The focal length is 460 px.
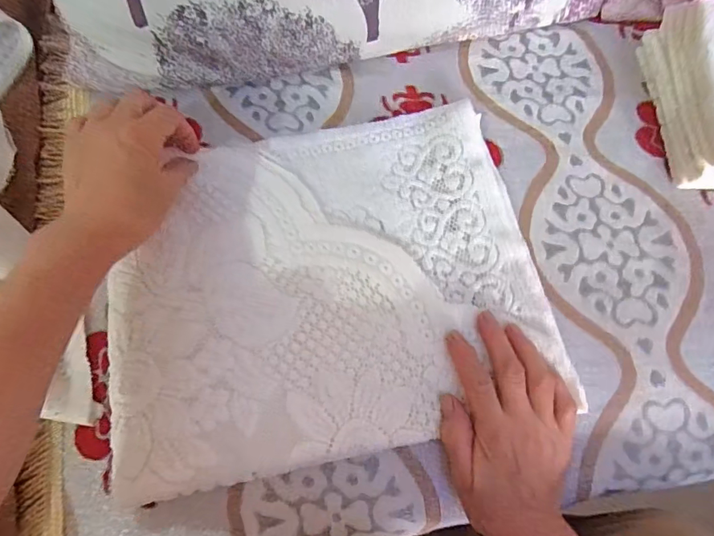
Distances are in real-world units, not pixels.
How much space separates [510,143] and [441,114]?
0.256 feet

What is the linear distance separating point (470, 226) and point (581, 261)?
10.9 centimetres

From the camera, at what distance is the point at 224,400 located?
1.202 feet

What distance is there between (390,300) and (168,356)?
0.626 ft

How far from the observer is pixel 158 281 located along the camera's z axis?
0.395m

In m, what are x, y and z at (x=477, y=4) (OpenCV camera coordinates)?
(0.120, -0.261, 0.450)

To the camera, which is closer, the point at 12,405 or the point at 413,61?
the point at 12,405

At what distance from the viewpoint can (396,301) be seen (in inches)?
15.57

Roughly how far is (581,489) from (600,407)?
0.071m

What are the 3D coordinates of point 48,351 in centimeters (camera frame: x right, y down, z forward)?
(-19.5, 5.3, 29.0)

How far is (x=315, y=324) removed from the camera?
0.388 m

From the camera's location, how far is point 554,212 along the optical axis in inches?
17.51

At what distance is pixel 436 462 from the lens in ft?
1.232

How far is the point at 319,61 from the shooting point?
0.474 m

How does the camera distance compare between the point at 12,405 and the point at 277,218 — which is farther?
the point at 277,218

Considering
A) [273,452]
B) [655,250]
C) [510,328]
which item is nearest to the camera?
[273,452]

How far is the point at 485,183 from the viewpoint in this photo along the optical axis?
0.443 m

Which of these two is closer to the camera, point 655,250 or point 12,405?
point 12,405

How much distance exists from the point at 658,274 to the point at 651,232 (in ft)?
0.141

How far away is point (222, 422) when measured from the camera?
1.182 ft

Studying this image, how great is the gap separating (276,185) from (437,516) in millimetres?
326

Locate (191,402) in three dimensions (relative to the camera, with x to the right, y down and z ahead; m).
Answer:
(-0.132, 0.108, 0.365)

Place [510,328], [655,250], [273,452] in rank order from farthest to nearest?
[655,250]
[510,328]
[273,452]
